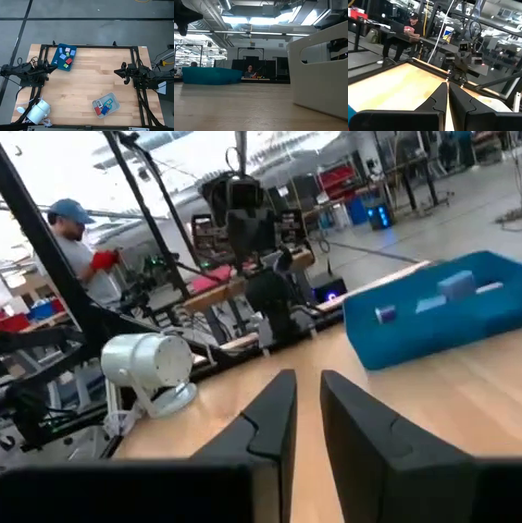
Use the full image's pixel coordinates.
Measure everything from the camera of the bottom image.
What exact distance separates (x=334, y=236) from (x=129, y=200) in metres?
3.159

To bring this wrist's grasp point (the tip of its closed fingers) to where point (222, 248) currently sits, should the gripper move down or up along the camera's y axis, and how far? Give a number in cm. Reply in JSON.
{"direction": "up", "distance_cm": 14.8}

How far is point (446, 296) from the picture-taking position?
56.1 centimetres

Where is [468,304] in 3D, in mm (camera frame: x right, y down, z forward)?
(265, -29, 437)

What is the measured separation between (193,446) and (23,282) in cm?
470.0

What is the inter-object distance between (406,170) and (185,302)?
16.081ft

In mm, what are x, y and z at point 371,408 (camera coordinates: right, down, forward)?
(24, 18, 76)

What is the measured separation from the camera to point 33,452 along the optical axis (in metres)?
0.817

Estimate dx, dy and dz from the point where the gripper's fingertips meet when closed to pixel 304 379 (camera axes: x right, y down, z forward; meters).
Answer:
(0.056, 0.067, 0.461)

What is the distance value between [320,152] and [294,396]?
5680 millimetres

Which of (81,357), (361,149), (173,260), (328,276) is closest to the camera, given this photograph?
(81,357)

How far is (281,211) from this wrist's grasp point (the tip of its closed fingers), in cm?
52.7

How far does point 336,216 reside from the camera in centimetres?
557.1

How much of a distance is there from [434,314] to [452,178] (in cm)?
629.2

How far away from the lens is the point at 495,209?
4342 millimetres

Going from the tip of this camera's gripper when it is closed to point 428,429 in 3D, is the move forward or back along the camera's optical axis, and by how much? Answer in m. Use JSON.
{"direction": "forward", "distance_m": 0.242}

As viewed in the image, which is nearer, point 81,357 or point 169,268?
point 81,357

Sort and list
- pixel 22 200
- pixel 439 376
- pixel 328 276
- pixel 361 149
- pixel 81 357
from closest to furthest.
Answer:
pixel 439 376, pixel 22 200, pixel 81 357, pixel 328 276, pixel 361 149

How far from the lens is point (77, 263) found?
7.755ft

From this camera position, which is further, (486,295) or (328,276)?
(328,276)

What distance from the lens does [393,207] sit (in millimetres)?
5621

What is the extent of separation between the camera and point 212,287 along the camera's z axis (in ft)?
6.826

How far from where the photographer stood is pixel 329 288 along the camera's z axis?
2.607m

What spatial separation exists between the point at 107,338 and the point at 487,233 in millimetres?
4157

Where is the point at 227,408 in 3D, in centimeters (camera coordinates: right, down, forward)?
(-5.4, 13.6, 59.1)

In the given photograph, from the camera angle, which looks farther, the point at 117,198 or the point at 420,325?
the point at 117,198

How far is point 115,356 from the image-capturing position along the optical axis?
2.181ft
